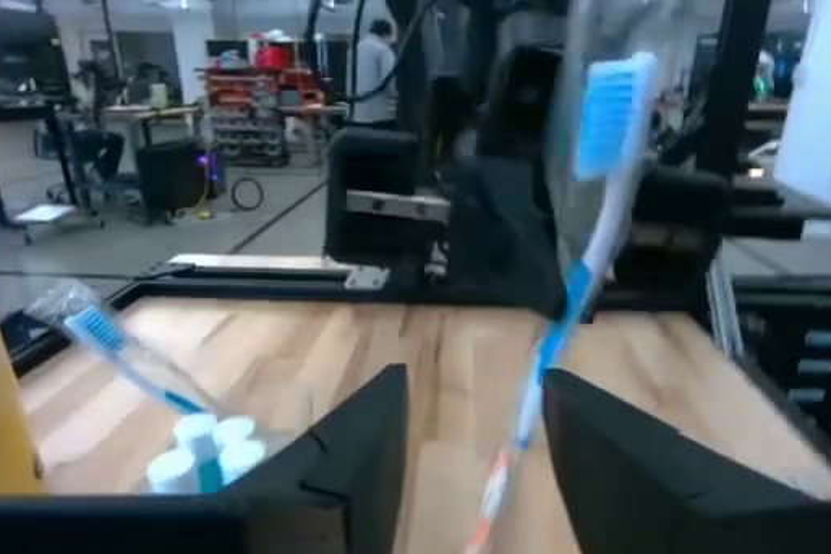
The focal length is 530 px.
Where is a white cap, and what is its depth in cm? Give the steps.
Position in the image: (174, 467)
Edges: (146, 471), (195, 471)
Apparent span = 195 - 146 = 49 px
Actual span ≈ 2.3 cm
Depth = focal length · actual span / apparent span = 530 · 2.3 / 49 = 24.9 cm
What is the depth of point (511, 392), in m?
0.528
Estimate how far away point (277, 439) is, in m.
0.452
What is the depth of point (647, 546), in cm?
6.6
